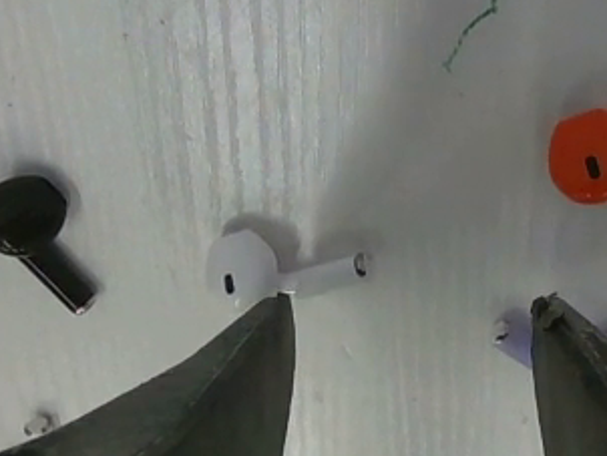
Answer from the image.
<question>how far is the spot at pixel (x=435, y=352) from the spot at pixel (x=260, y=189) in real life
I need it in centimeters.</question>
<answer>5.1 cm</answer>
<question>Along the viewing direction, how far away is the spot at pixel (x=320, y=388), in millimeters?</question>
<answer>180 mm</answer>
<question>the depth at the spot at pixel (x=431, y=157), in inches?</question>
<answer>5.7 in</answer>
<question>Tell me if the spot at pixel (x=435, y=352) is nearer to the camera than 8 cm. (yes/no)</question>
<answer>No</answer>
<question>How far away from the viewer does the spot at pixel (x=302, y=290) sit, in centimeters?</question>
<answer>16.4 cm</answer>
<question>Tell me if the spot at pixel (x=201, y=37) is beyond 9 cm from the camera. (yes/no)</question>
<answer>Yes</answer>
